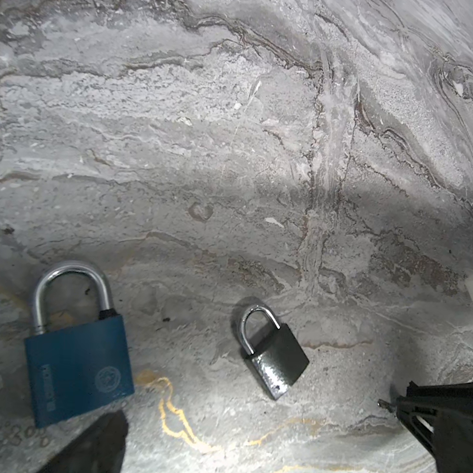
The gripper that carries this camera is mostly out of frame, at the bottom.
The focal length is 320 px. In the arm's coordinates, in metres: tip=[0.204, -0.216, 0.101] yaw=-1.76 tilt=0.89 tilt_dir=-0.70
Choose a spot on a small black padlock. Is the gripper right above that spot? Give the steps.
Small black padlock: at (278, 359)
Going straight down, the gripper lands at: (187, 396)
Gap right in the image ≈ 0.049 m
Gap up in the image ≈ 0.017 m
Image right, in the arm's axes = (cos(yaw), sin(yaw)) = (cos(-1.76), sin(-1.76)) = (-0.188, -0.982)
Image up, in the arm's axes = (-sin(yaw), cos(yaw)) = (0.982, -0.188)
Move = gap right × image right + gap up × image up = 0.049 × (-0.188, -0.982) + 0.017 × (0.982, -0.188) = (0.007, -0.051) m
New position = tip + move = (0.204, -0.216) + (0.007, -0.051) = (0.211, -0.267) m
Distance to move = √(0.007² + (-0.051)²) = 0.051 m
Lined up (within 0.02 m)? 0.051 ≥ 0.02, so no
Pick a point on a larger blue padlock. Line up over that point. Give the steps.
Larger blue padlock: at (80, 374)
Going straight down, the gripper lands at: (187, 396)
Gap right in the image ≈ -0.050 m
Gap up in the image ≈ 0.013 m
Image right, in the arm's axes = (cos(yaw), sin(yaw)) = (cos(-1.76), sin(-1.76)) = (-0.188, -0.982)
Image up, in the arm's axes = (-sin(yaw), cos(yaw)) = (0.982, -0.188)
Move = gap right × image right + gap up × image up = -0.050 × (-0.188, -0.982) + 0.013 × (0.982, -0.188) = (0.022, 0.047) m
New position = tip + move = (0.204, -0.216) + (0.022, 0.047) = (0.226, -0.169) m
Distance to move = √(0.022² + 0.047²) = 0.052 m
Lined up before the move (within 0.02 m)? 0.052 ≥ 0.02, so no
